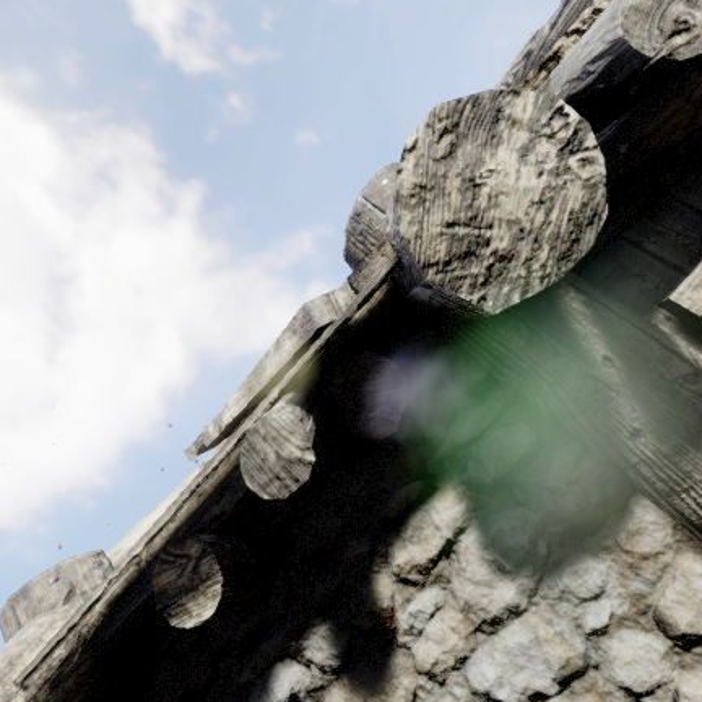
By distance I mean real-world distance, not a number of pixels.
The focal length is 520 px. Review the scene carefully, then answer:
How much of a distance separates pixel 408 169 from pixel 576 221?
458 mm

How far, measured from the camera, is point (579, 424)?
6.00 feet

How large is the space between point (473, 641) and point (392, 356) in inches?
43.9

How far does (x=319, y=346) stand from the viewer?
5.52ft

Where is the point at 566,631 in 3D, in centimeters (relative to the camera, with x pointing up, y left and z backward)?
(-94, -72, -170)

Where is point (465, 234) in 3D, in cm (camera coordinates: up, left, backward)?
(31, -30, -142)

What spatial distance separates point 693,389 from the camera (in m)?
1.66

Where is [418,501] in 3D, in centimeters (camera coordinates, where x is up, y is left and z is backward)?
(-59, -26, -200)

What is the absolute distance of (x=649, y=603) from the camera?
1.65 meters

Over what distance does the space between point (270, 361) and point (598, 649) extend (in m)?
1.52

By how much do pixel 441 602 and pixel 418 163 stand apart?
1494 mm

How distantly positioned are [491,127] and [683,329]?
1185 millimetres

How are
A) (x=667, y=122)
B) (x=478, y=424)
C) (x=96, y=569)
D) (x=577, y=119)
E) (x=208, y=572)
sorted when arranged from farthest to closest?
(x=96, y=569) → (x=667, y=122) → (x=478, y=424) → (x=208, y=572) → (x=577, y=119)

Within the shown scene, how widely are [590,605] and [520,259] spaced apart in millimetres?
1183

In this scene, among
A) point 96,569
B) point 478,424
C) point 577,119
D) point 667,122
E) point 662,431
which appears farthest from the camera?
point 96,569

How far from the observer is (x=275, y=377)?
2.21 meters

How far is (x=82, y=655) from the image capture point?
2045 millimetres

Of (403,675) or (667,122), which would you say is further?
(667,122)

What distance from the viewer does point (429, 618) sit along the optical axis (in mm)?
1859

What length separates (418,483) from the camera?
2.02 metres

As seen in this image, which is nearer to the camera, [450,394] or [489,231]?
[489,231]

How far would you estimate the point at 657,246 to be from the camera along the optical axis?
215 centimetres

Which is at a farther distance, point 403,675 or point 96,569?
point 96,569
